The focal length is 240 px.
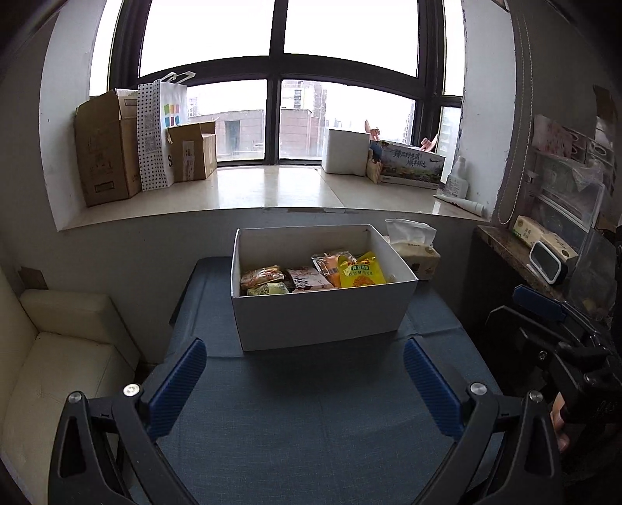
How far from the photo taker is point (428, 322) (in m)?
0.438

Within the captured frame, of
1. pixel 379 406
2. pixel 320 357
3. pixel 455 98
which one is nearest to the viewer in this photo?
pixel 379 406

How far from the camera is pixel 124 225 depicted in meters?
0.493

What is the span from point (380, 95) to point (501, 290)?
1.089 meters

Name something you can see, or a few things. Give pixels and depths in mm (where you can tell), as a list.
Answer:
- cream cushion (58, 357)
- yellow bag (360, 272): 419 mm
- stone window sill (272, 190)
- blue-grey table (311, 420): 280 mm
- cluttered shelf (544, 249)
- pink packet (309, 278): 421 mm

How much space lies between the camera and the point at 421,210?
0.616 m

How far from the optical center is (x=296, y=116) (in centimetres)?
90.1

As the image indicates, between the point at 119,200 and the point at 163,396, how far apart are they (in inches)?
33.51

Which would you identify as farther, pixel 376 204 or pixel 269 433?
pixel 376 204

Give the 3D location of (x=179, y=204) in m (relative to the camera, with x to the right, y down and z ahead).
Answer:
(-0.336, -0.170, 0.553)

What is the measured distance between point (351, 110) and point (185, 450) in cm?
124.1

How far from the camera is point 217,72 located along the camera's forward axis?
701mm

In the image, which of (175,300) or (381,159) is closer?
(175,300)

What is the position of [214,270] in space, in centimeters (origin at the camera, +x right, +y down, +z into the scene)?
(-22.1, 0.2, 54.5)

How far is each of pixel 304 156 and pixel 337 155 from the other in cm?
24.4

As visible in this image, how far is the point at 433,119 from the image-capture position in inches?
34.12

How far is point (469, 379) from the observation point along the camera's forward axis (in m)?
0.319

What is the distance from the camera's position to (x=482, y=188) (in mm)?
655
